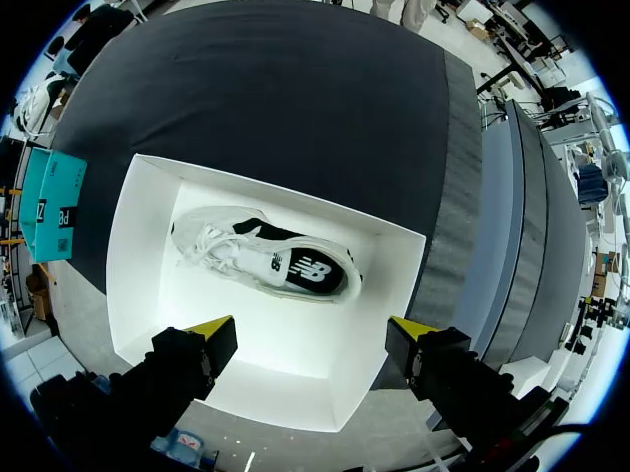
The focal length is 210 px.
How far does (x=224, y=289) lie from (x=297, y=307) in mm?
129

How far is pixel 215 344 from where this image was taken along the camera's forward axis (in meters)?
0.079

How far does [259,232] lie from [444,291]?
14.89 inches

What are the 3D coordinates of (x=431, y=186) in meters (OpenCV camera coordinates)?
(0.229, -0.098, 0.363)

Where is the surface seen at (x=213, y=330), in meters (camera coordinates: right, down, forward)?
(-0.048, 0.044, 0.084)

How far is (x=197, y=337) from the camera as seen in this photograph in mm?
71

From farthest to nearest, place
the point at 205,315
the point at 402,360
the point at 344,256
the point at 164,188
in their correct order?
the point at 205,315
the point at 164,188
the point at 344,256
the point at 402,360

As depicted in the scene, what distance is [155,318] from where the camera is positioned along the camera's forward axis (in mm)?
313

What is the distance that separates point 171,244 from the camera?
32.2cm

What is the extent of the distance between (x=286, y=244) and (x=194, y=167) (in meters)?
0.141

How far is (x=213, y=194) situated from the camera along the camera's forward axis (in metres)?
0.329

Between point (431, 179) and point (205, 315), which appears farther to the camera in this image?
point (431, 179)

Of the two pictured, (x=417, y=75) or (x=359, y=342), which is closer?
(x=359, y=342)

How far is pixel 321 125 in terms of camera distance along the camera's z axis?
344 millimetres

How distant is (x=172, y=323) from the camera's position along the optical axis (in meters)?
0.323

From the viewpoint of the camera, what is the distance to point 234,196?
331 millimetres

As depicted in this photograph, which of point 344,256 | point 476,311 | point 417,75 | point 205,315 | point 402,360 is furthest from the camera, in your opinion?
point 476,311

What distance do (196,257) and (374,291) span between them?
0.264 metres

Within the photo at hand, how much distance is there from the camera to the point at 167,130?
31.8 cm

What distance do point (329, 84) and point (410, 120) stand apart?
7.10 inches

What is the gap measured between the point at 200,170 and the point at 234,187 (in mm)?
67

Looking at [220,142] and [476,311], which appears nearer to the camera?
[220,142]

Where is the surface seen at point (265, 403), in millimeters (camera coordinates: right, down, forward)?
(-75, 255, 241)
